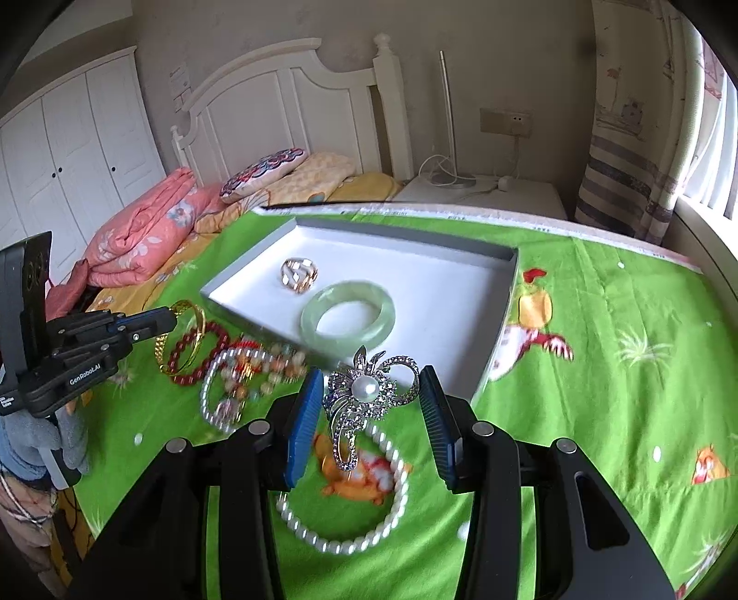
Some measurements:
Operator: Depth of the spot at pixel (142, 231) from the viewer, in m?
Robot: It's about 0.781 metres away.
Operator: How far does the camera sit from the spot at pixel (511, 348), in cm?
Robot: About 19.4 centimetres from the camera.
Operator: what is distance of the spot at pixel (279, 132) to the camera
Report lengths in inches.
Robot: The spot at pixel (279, 132) sits about 41.7 inches away.
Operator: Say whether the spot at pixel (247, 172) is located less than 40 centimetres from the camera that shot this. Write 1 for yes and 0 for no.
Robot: 0
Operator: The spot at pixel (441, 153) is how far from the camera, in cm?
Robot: It's 89.8 centimetres away.
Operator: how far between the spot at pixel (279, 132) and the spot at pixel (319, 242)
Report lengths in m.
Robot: I get 1.049 metres.
